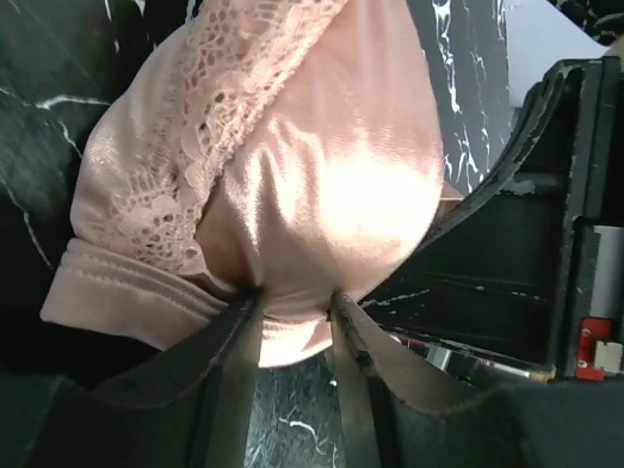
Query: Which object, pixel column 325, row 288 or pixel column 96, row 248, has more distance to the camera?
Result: pixel column 325, row 288
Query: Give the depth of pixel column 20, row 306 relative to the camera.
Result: 0.095 m
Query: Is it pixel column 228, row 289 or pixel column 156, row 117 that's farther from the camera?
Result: pixel column 228, row 289
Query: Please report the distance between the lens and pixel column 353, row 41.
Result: 0.111 m
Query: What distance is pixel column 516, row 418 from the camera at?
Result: 0.033 m
